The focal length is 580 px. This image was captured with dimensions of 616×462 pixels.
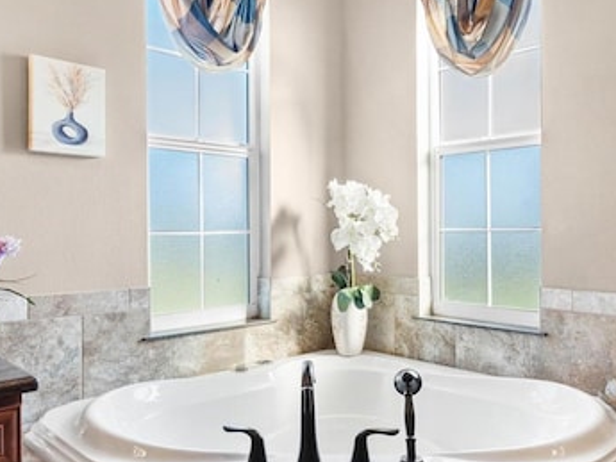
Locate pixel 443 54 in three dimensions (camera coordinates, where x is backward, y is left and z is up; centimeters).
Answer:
(-276, -65, 84)

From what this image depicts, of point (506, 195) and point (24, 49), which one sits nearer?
point (24, 49)

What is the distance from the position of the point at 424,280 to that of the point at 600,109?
3.82 feet

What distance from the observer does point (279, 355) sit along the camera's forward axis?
9.62 feet

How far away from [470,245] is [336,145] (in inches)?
37.1

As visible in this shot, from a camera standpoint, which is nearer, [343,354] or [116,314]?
[116,314]

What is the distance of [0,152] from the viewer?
2151 millimetres

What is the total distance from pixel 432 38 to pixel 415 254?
1.06 meters

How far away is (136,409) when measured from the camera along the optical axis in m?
2.19

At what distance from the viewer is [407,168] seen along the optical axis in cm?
295

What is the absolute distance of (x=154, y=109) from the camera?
2692 millimetres

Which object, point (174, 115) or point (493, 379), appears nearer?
point (493, 379)

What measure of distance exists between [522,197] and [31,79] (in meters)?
2.07

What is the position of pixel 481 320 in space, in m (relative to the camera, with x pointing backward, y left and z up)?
(-2.76, -0.84, -0.43)

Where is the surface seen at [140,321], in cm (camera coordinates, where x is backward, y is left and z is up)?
(-247, 69, -38)

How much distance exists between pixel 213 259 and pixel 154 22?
1122mm

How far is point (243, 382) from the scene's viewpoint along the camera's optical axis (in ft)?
8.30

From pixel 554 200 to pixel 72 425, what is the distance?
6.63 ft

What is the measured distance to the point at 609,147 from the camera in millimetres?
2214

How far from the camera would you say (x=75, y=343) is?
229cm

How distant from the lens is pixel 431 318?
113 inches
